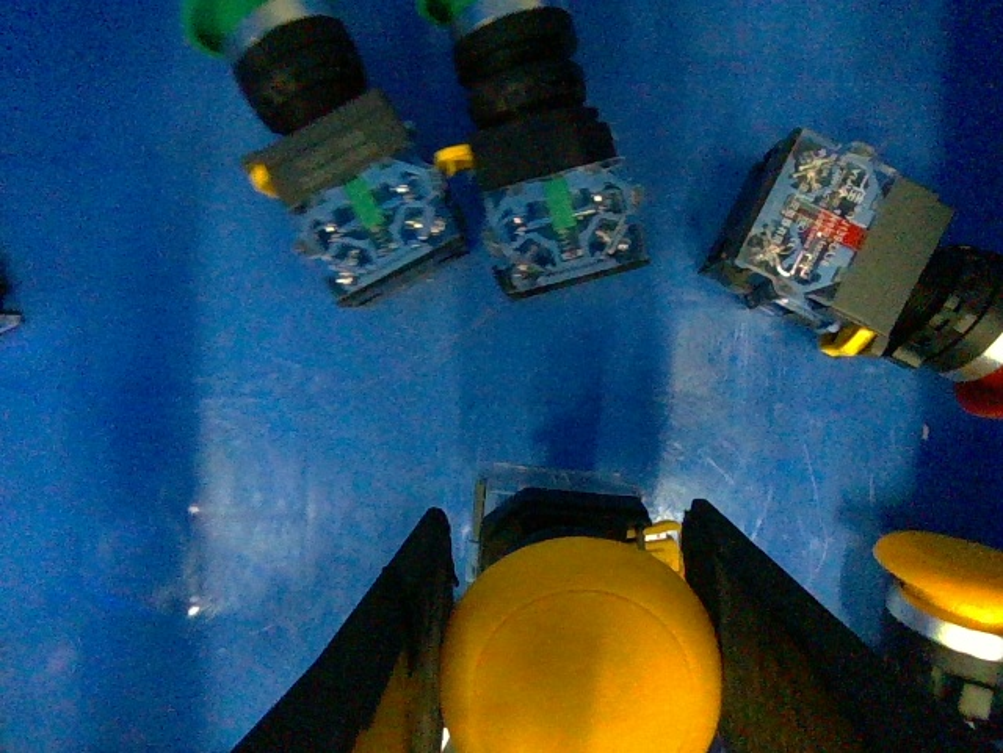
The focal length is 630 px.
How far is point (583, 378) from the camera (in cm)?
17.2
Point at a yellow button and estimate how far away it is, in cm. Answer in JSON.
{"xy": [580, 667], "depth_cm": 7.9}
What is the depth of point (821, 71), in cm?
16.7
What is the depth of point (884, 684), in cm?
6.4
